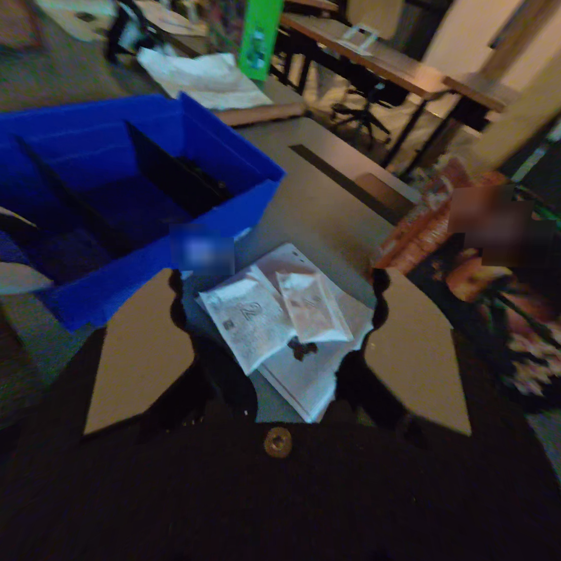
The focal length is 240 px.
<question>What margin of depth does the point at [3, 67] have over the point at [134, 281]?</question>
<answer>It's 0.178 m farther away.</answer>
<question>From where this photo was taken, how far away is the point at [5, 322]?</question>
<answer>Roughly 0.810 m from the viewpoint.</answer>
<question>Estimate the distance between the camera and the point at [212, 287].</question>
<answer>It's roughly 0.310 m from the lens.</answer>
